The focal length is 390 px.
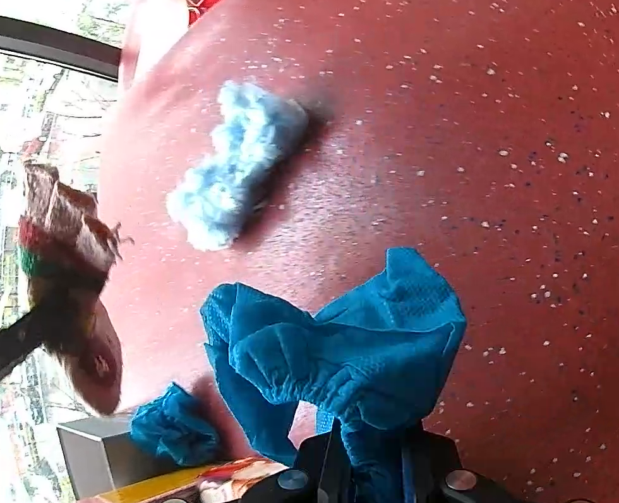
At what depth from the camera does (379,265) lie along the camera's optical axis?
9.37 inches

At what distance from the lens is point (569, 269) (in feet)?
0.551

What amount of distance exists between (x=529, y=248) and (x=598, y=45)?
0.454 ft

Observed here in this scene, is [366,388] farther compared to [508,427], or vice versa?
[508,427]

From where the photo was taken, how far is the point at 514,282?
18.6cm

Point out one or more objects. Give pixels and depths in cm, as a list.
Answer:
- light blue fluff ball (239, 162): 28.0 cm
- glove (66, 275): 17.8 cm
- counter (596, 187): 16.2 cm
- blue shoe cover (337, 340): 9.0 cm
- grey box (91, 457): 40.9 cm

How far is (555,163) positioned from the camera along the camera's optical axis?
0.178m

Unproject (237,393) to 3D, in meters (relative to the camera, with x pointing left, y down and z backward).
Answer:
(0.021, 0.038, -0.102)

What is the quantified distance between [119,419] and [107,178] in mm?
350

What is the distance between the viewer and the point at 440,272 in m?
0.213

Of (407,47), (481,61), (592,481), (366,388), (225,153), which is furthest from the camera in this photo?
(225,153)

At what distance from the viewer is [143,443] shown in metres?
0.299

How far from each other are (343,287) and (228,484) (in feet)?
0.505

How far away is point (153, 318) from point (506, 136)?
0.377 meters

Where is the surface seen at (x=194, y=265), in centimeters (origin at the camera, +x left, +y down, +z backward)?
(10.9, 1.1, -36.0)

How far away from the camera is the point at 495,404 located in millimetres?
183

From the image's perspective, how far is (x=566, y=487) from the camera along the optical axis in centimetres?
14.8

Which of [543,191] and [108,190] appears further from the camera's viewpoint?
[108,190]
